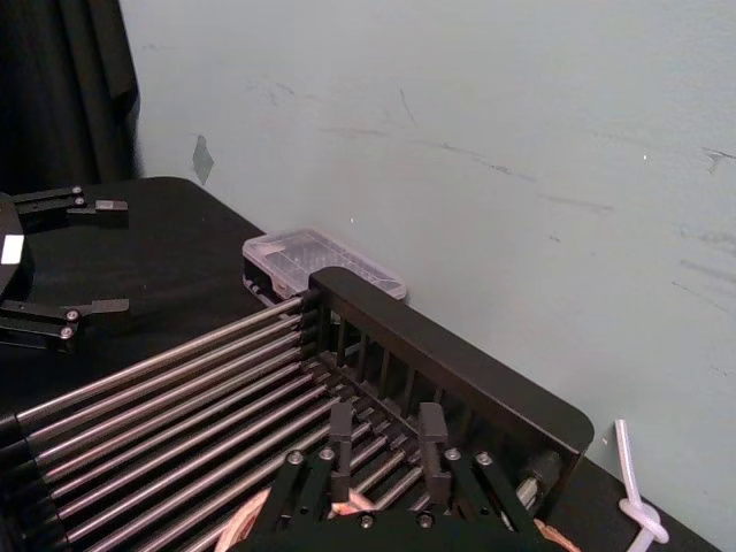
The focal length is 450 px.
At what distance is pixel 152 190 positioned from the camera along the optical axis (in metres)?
0.697

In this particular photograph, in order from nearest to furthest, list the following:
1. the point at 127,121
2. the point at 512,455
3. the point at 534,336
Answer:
the point at 512,455 < the point at 534,336 < the point at 127,121

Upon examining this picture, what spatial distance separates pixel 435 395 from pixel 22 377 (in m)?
0.317

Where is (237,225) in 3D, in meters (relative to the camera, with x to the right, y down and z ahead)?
(-0.179, -0.076, 0.611)

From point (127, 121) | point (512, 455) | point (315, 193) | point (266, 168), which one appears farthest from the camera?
point (127, 121)

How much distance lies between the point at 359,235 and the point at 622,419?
0.280m

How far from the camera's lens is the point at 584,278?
0.302 meters

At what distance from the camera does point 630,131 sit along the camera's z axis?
0.257 m

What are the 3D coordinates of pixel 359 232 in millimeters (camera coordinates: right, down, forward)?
(-11, -51, 463)

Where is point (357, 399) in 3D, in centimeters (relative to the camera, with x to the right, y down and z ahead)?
(-1.0, 8.9, 34.2)

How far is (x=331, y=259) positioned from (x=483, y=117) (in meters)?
0.199

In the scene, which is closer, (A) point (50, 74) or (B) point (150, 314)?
(B) point (150, 314)

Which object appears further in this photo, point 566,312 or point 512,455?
point 566,312

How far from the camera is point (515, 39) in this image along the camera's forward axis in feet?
0.954

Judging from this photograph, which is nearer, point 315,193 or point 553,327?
point 553,327

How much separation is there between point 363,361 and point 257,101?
363 millimetres

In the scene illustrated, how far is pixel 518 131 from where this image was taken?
30.7 cm

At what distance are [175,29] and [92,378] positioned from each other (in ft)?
1.706

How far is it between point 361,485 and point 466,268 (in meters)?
0.187

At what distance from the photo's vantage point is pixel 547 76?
0.282 metres

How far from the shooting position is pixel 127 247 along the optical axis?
53.7cm

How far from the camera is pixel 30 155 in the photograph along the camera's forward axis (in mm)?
822

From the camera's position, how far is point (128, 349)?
0.384m
